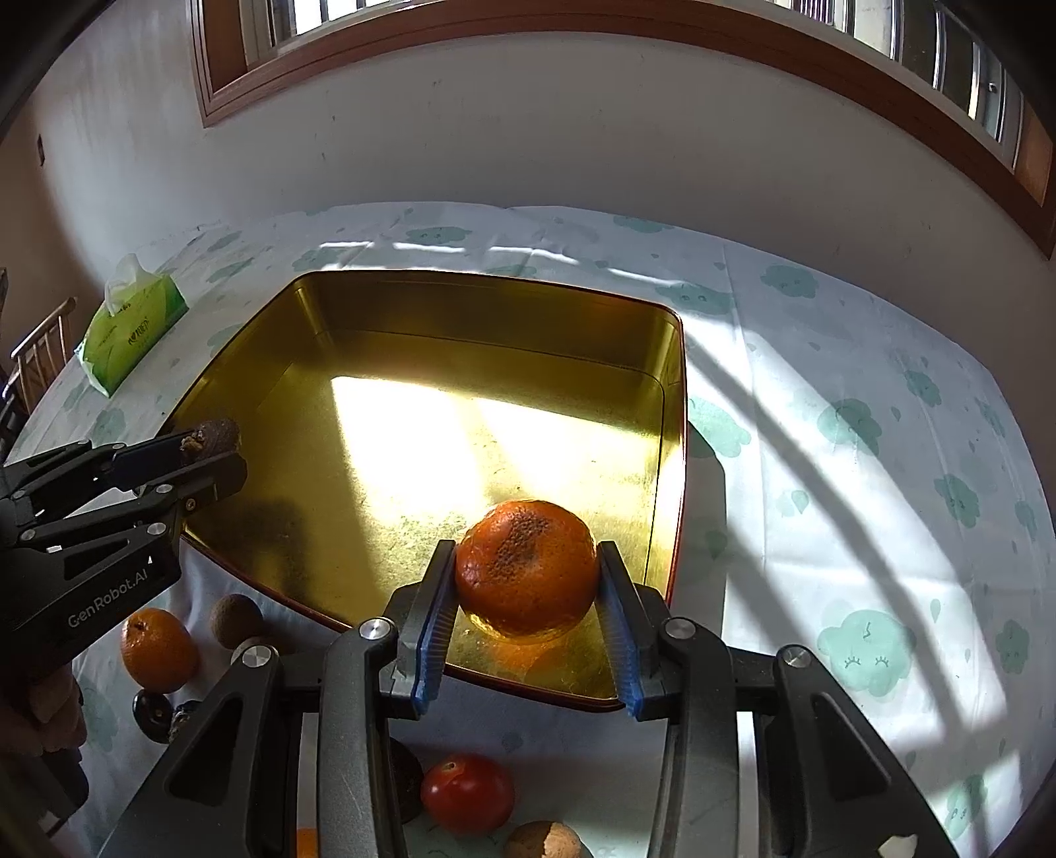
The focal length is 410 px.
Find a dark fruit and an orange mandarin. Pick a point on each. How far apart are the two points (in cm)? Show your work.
Dark fruit: pixel (215, 434), depth: about 14.4 cm
Orange mandarin: pixel (527, 566), depth: about 9.7 cm
Difference across the image: about 14.4 cm
Depth difference = 14.4 - 9.7 = 4.7 cm
Distance = sqrt(difference across the image^2 + depth difference^2) = sqrt(14.4^2 + 4.7^2) = 15.1 cm
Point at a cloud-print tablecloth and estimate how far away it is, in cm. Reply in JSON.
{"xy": [858, 423], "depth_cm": 20.2}
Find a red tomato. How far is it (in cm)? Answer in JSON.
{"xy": [467, 792], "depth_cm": 8.7}
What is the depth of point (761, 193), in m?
0.37
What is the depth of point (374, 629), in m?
0.07
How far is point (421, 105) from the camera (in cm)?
40.0
